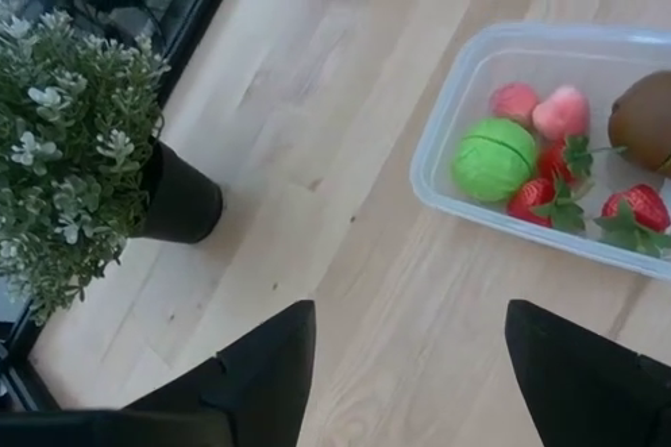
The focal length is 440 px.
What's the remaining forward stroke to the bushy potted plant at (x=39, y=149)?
14.8 centimetres or so.
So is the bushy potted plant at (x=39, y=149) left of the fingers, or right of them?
My answer: left.
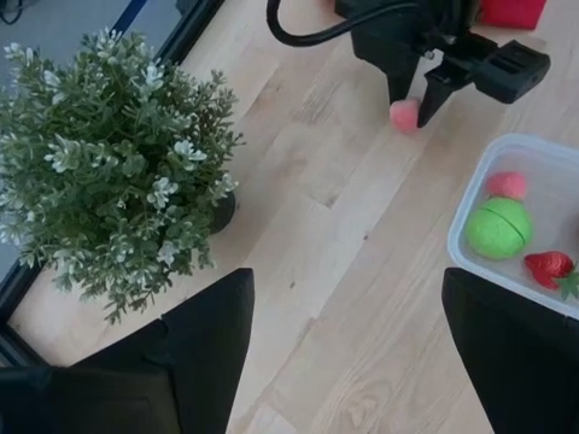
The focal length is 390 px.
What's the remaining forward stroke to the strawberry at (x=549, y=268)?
18.5 centimetres or so.
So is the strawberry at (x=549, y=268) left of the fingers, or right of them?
My answer: right.
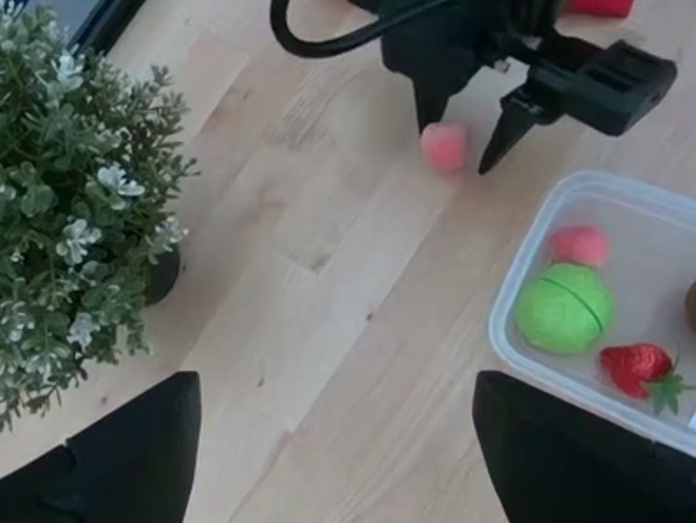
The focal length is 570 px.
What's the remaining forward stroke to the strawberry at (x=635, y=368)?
18.5 centimetres or so.
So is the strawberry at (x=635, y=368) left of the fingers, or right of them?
My answer: right.
